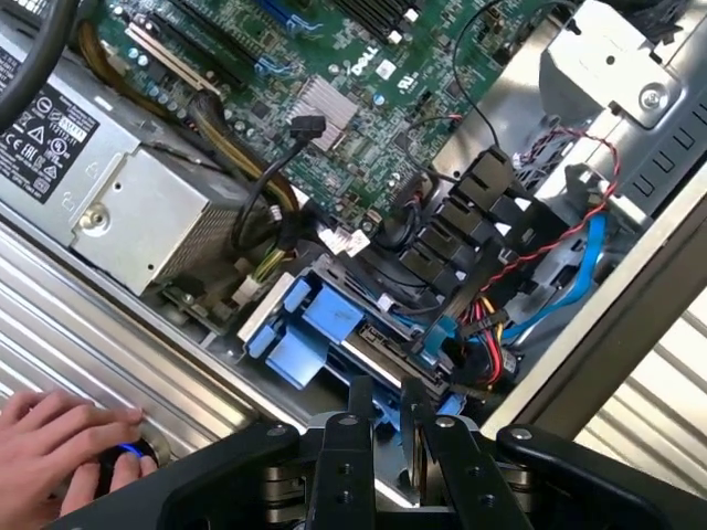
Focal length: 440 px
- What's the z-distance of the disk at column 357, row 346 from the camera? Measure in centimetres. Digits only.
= 24.1
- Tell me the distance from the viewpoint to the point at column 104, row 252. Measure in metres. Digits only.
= 0.220
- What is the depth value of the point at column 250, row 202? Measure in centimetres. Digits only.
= 27.9
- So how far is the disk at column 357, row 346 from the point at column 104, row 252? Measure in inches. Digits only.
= 5.5
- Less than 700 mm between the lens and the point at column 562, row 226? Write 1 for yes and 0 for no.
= 1
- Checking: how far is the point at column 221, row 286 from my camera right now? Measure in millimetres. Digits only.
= 288
